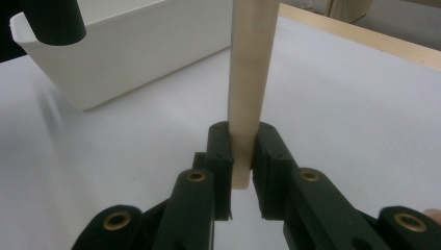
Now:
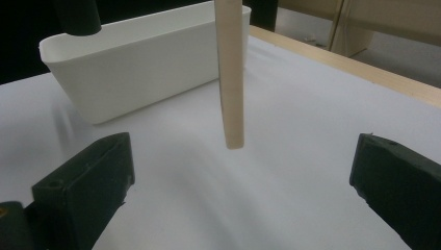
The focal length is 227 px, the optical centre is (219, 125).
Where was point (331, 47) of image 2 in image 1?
[329, 14]
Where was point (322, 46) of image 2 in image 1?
[321, 13]
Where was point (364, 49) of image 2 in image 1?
[363, 15]
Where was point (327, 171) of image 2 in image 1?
[335, 149]
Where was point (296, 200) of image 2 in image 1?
hidden
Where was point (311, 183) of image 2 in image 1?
[320, 163]
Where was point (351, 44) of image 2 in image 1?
[349, 10]
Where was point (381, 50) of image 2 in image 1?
[380, 15]
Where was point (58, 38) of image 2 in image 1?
hidden
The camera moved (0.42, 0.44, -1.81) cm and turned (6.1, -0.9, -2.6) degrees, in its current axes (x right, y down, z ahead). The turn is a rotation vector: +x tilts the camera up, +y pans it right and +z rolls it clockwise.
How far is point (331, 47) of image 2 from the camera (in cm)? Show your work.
Match in image 1: (329, 14)
Lens distortion: small
With the camera's turn undone = (329, 14) rotated by (-6.1, 0.9, 2.6) degrees = (333, 47)
Shift in x = 333 - 331 = 2 px, too small to triangulate
Estimated depth ≈ 169.5 cm
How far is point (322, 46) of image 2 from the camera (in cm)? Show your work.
Match in image 1: (321, 13)
Lens distortion: small
With the camera's turn undone = (321, 13) rotated by (-6.1, 0.9, 2.6) degrees = (325, 46)
Shift in x = 325 - 322 = 3 px, too small to triangulate
Estimated depth ≈ 206.9 cm
